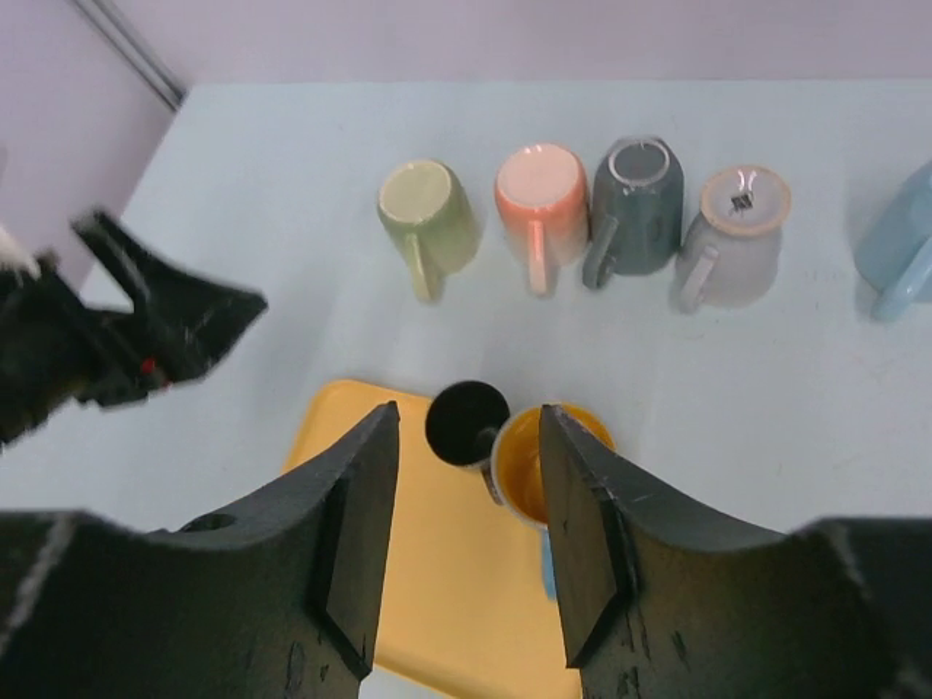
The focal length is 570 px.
Knock the dark grey mug @ (638, 178) into the light blue mug @ (894, 254): which way does the light blue mug @ (894, 254) go on camera, right or left?
1: left
2: right
Answer:
2
Sweeping the dark grey mug @ (638, 178) closer to the light blue mug @ (894, 254): fingers go on which side of the dark grey mug @ (638, 178), left or right, in the camera view?
1: right
2: left
Answer:
2
